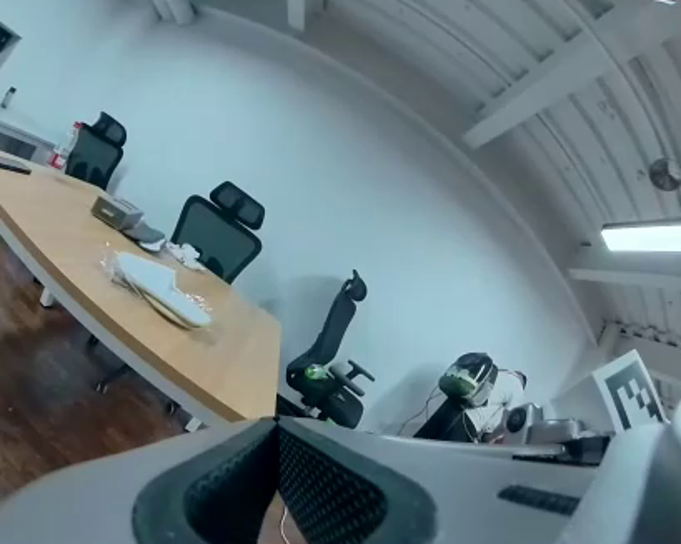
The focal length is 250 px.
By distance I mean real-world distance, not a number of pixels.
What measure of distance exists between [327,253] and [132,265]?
1588 mm

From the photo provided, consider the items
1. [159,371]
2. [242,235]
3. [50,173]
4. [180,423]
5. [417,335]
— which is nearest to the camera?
[159,371]

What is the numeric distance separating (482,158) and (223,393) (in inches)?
100.58

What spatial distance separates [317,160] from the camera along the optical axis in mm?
1917

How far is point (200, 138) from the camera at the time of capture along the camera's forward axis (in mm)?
1714

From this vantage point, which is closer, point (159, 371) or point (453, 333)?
point (159, 371)

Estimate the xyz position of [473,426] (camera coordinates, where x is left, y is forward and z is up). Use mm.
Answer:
(-1010, 1599, -1057)

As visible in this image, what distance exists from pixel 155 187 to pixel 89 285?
6.116 feet

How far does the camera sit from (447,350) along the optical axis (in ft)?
7.352

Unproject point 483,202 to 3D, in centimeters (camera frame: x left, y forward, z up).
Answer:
(-131.3, 225.7, 63.7)

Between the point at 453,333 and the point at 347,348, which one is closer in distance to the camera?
the point at 347,348

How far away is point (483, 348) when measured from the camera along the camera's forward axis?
2.330 m

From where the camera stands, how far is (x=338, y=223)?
6.461ft

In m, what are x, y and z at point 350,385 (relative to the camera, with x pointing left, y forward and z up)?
(-0.073, 1.307, -0.611)

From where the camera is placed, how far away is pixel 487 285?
7.555 ft

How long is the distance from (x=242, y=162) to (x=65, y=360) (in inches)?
69.91

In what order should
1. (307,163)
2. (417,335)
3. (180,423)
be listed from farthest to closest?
(417,335), (307,163), (180,423)

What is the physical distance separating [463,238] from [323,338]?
60.15 inches

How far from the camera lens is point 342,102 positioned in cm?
194.1

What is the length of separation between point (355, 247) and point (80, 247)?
5.847 feet

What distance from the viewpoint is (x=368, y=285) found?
6.697 ft

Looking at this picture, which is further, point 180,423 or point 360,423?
point 360,423

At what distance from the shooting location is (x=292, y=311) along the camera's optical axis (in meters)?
1.907
